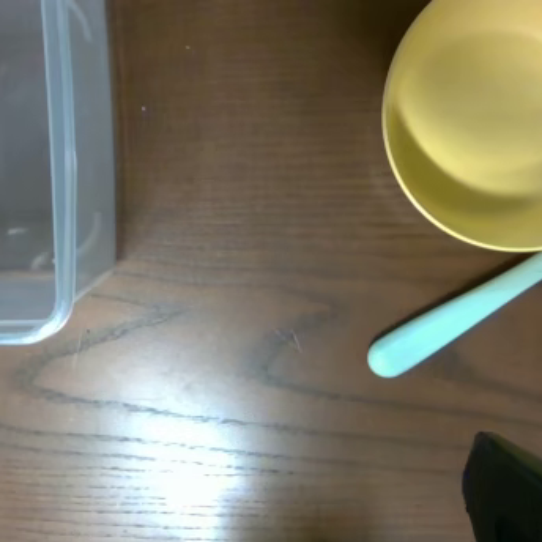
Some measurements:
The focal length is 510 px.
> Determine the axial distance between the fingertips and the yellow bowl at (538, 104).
0.188 m
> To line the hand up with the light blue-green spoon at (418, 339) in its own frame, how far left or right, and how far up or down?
0.107 m right, 0.068 m down
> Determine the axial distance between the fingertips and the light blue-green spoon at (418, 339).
0.161 m
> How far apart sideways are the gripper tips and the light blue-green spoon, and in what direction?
0.107 m right
